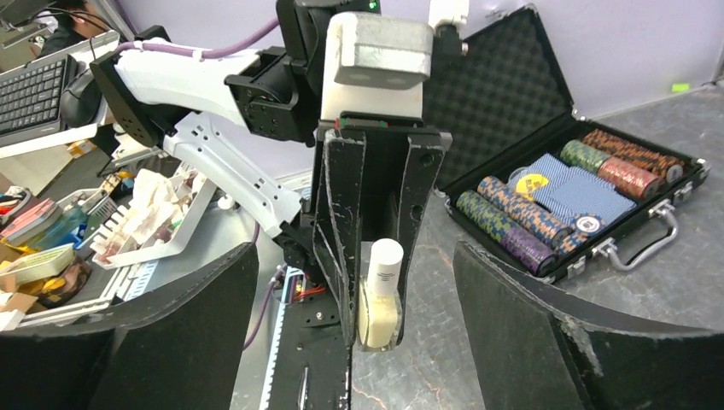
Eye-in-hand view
(1) From the gripper, is the small white bottle toward the left or right edge of the image?
Solution: Right.
(2) Is the white cap at (385, 258) farther than 70 millimeters from the gripper's fingertips by straight-line distance?
Solution: No.
(3) To reach the small white bottle, which vertical direction in the picture must the white cap at (385, 258) travel?
Solution: Down.
